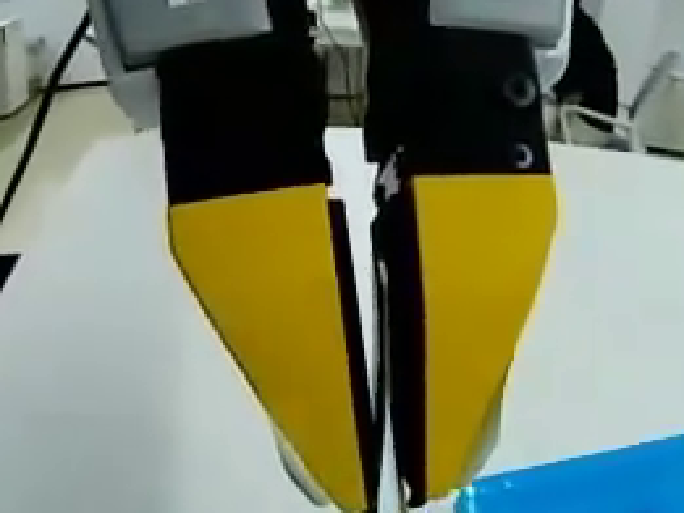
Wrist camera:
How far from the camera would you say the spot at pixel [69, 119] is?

3407 mm

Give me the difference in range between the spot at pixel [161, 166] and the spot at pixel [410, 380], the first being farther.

465 mm

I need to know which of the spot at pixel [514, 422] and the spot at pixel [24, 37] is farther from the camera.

the spot at pixel [24, 37]

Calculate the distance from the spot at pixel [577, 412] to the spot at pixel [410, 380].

234 mm

